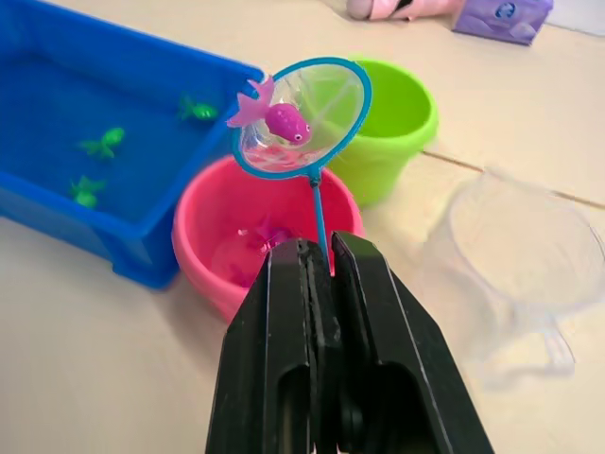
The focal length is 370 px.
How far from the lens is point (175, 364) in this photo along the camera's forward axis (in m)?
0.26

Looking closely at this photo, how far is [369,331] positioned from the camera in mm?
60

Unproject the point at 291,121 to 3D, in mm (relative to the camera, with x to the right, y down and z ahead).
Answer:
(-6, -52, 188)

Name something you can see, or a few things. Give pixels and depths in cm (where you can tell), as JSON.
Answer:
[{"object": "pink fish", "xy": [277, 114], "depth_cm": 18.8}, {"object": "net", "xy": [302, 114]}]

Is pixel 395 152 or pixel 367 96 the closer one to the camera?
pixel 367 96

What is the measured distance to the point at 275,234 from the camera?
0.28 meters

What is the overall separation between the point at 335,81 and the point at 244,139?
0.06 metres

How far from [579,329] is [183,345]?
303 mm

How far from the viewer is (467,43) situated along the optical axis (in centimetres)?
55.2

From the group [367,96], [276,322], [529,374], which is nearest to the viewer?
[276,322]

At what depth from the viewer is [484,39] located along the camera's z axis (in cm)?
57.2

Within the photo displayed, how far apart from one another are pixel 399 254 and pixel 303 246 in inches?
9.80

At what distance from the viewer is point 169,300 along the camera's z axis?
10.90 inches

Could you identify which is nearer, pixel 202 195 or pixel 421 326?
pixel 421 326

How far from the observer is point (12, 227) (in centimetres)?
30.1

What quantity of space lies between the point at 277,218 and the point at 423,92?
0.17 meters

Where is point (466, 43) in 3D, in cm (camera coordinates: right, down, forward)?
(24.8, -27.4, 55.3)

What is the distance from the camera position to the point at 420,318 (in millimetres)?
63
